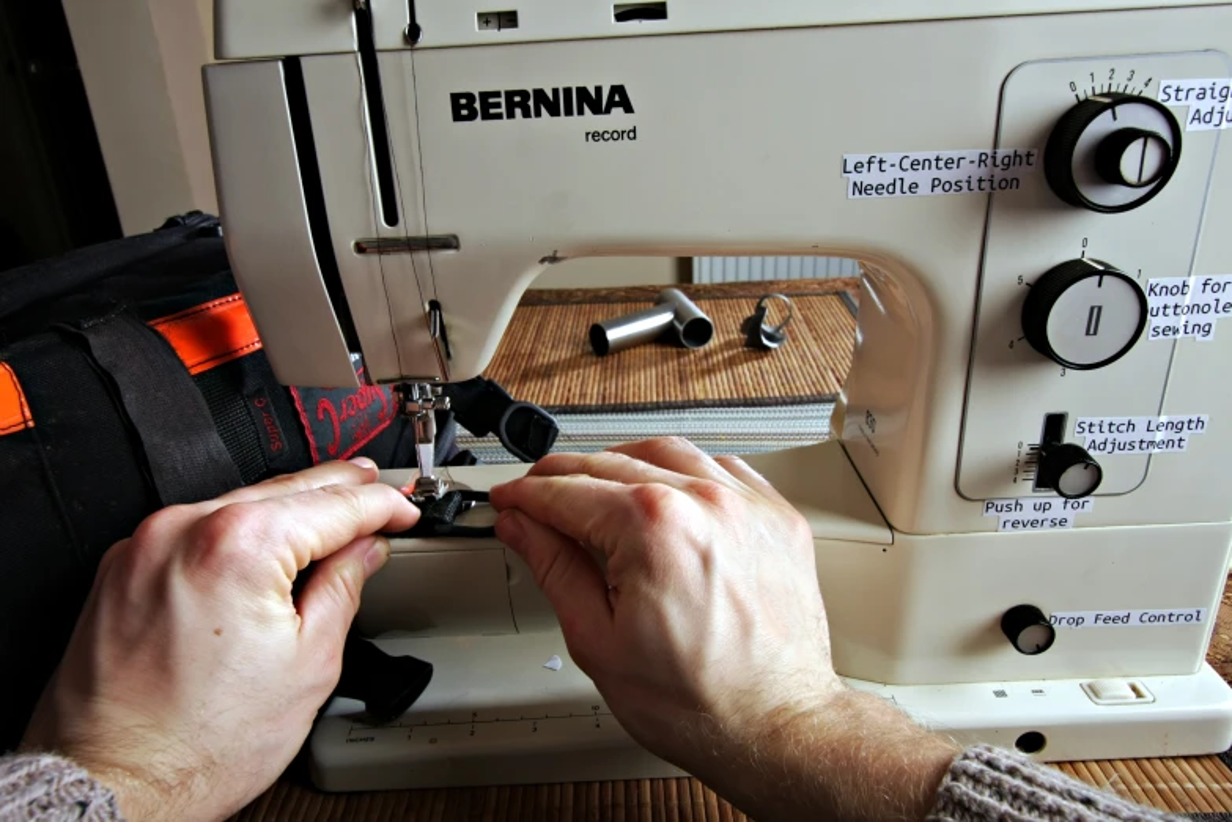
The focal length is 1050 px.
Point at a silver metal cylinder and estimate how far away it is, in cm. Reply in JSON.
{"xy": [631, 329], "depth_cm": 71.0}
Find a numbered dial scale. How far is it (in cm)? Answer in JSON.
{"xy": [1113, 151], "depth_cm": 32.1}
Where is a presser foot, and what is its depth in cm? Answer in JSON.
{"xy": [425, 436], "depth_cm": 40.2}
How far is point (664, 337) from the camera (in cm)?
72.9
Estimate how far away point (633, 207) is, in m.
0.347
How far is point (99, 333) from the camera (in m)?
0.383
